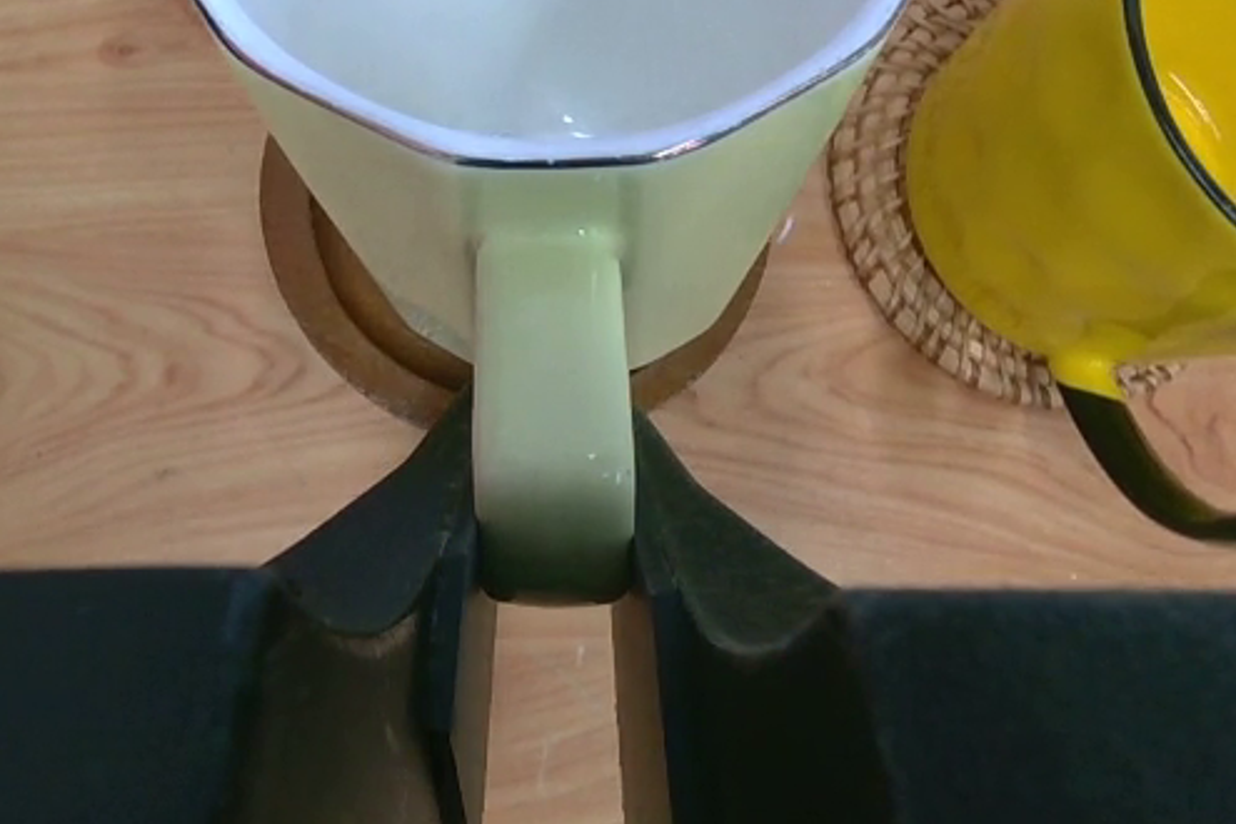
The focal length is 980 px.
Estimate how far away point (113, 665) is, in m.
0.032
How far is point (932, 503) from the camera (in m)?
0.217
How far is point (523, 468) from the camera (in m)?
0.101
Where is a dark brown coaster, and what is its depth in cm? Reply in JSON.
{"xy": [355, 328], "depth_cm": 20.7}
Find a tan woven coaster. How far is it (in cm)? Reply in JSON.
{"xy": [865, 163], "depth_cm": 22.5}
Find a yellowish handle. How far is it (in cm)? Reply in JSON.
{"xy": [555, 428], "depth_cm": 10.3}
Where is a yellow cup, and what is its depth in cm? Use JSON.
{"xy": [1127, 166], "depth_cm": 14.6}
